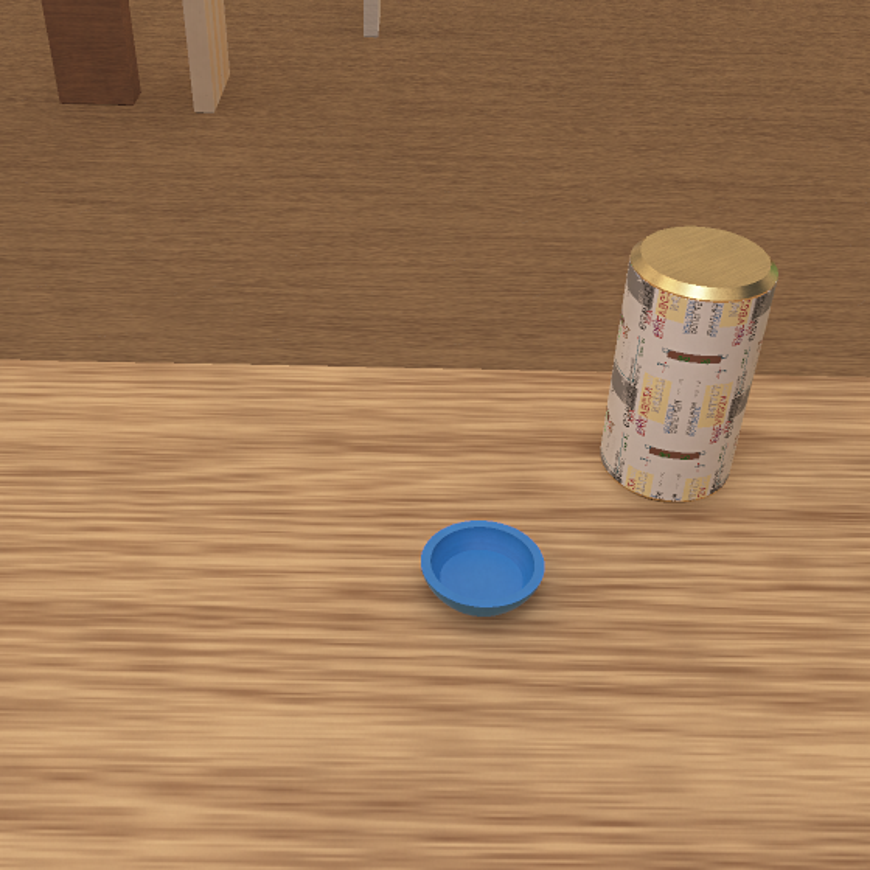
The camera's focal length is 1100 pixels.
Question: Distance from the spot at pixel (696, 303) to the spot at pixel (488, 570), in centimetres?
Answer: 15

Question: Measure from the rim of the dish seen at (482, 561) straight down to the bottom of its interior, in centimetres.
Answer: 1

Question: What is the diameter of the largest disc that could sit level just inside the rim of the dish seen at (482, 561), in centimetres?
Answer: 5

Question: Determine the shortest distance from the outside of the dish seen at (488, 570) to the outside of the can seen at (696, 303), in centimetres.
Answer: 7

